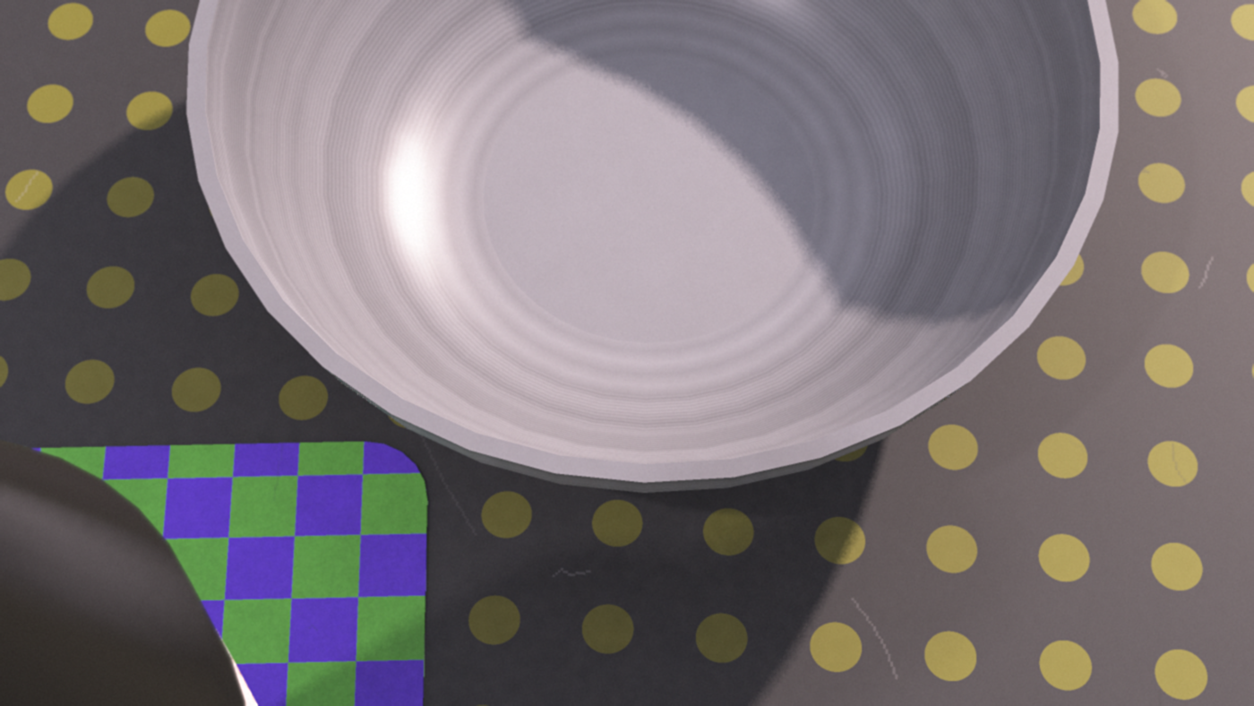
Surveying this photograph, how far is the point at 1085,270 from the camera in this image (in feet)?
1.256

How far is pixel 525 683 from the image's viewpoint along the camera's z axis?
347mm

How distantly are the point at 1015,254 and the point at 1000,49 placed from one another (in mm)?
44

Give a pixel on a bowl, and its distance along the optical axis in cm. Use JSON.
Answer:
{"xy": [654, 211], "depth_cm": 38.3}

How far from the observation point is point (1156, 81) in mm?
402

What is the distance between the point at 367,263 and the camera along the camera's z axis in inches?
14.42

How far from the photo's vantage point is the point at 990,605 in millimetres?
353

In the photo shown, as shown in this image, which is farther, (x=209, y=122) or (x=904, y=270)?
(x=904, y=270)

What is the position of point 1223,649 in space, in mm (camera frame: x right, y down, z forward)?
(101, 50, 350)

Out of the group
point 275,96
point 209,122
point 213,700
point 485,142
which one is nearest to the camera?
point 213,700

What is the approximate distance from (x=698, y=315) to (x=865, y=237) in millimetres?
35

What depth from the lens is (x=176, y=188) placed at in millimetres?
390

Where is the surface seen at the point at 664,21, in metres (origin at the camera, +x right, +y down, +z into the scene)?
(0.007, -0.064, 0.401)

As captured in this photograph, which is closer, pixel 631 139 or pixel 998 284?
pixel 998 284

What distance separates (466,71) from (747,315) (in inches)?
2.89

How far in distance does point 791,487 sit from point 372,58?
111mm

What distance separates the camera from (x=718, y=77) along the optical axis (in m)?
0.397

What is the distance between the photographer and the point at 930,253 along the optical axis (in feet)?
1.211
